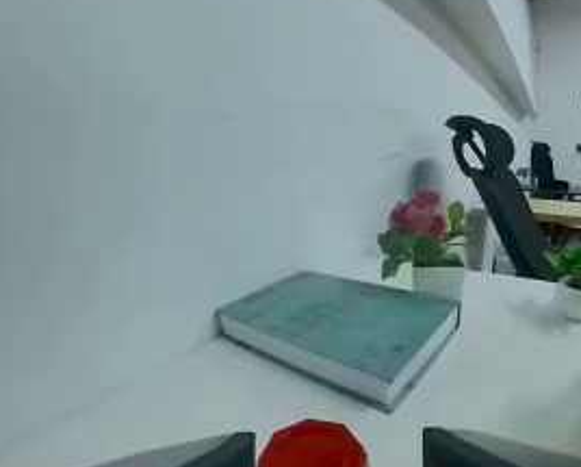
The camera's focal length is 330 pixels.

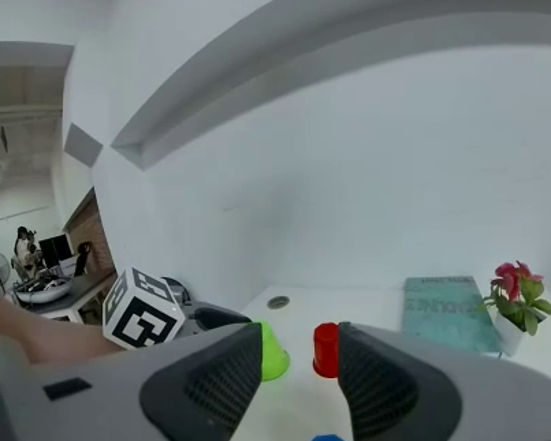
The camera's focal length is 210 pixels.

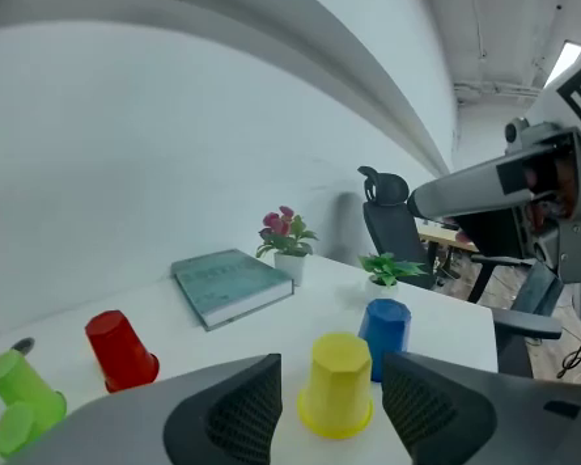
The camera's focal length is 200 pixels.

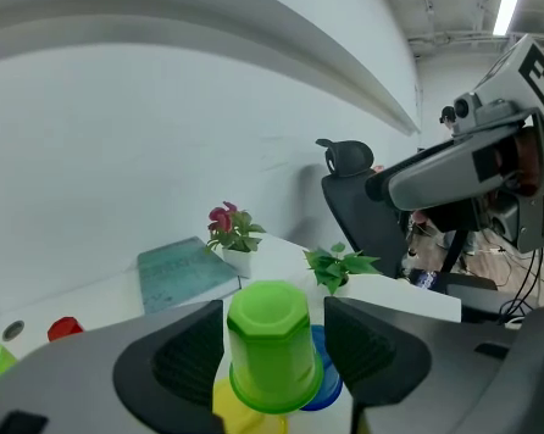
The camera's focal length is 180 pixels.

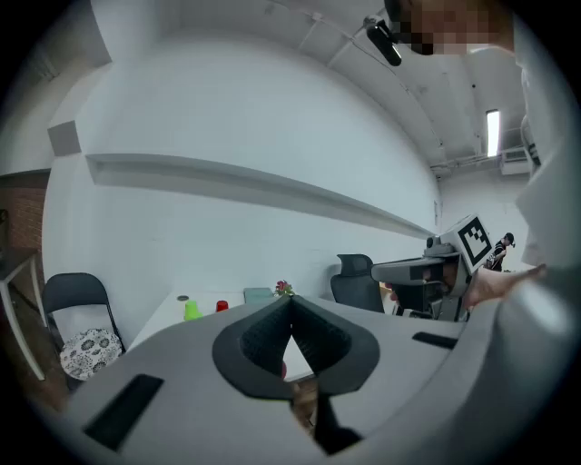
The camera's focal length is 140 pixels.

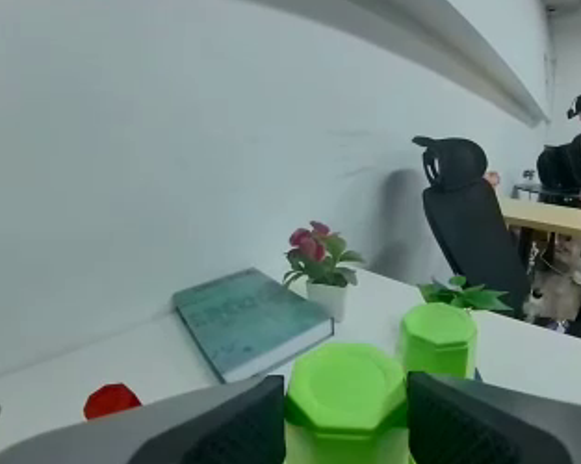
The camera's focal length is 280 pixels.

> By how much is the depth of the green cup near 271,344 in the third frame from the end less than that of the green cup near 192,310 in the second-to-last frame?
0.360 m
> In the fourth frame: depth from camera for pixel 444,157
0.078 m
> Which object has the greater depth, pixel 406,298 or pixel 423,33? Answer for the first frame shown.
pixel 423,33
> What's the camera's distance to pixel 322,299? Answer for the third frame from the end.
0.278 m
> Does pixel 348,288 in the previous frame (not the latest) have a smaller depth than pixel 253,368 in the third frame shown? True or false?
false
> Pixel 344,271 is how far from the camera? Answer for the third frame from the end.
0.254 m
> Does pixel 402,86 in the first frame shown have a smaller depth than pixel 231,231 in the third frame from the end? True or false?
false
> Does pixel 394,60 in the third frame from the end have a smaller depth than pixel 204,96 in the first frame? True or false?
false
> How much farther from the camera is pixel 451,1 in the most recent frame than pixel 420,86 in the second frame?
0.283 m
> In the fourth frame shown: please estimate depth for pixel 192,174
0.478 m
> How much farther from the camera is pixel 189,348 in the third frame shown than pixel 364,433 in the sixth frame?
0.158 m
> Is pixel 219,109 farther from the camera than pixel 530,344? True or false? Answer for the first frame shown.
true
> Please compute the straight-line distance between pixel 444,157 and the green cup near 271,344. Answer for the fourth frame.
0.138 m
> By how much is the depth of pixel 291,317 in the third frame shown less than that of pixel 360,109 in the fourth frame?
0.817 m
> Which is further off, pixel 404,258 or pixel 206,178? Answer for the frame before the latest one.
pixel 404,258
